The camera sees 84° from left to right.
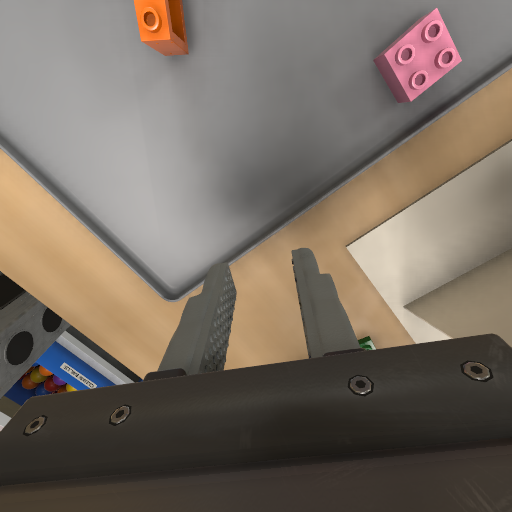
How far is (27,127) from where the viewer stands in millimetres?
203

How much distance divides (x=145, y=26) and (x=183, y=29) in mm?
38

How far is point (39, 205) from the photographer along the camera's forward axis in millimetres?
233

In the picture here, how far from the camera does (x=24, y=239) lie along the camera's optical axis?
24.7 cm

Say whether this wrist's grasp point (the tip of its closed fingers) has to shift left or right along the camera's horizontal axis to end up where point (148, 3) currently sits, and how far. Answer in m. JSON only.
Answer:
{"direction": "left", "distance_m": 0.057}

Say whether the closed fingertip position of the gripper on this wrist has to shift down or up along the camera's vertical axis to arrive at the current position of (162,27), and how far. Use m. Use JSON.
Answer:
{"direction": "up", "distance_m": 0.125}

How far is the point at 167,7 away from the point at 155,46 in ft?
0.068

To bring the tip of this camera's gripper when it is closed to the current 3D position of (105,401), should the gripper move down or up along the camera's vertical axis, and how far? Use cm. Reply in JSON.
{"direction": "down", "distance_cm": 2.5}

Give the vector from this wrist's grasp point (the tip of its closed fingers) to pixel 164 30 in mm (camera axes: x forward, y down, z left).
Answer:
(-7, -124, 50)

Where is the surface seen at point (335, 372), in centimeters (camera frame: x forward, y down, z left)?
(5.8, 2.4, -1.6)

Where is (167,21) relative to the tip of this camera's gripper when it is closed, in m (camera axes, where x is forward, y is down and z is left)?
(-0.009, -0.127, 0.048)

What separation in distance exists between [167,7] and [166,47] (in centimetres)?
2.1

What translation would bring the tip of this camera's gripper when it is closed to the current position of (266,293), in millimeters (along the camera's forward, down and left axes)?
(110, 26, -6)

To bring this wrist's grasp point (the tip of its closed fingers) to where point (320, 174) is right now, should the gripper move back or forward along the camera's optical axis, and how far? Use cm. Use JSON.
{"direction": "forward", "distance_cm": 5.8}

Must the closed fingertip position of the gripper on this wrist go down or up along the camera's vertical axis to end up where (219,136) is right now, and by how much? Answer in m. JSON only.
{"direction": "up", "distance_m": 0.093}

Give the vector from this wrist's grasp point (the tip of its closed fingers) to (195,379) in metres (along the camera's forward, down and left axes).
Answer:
(-0.087, 0.020, 0.018)

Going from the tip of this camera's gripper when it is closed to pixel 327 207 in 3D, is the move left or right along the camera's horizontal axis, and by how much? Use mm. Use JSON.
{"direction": "right", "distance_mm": 53}

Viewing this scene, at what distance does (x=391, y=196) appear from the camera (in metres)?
0.220

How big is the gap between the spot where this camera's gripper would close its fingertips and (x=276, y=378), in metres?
0.094

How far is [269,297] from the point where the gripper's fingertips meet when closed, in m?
0.116
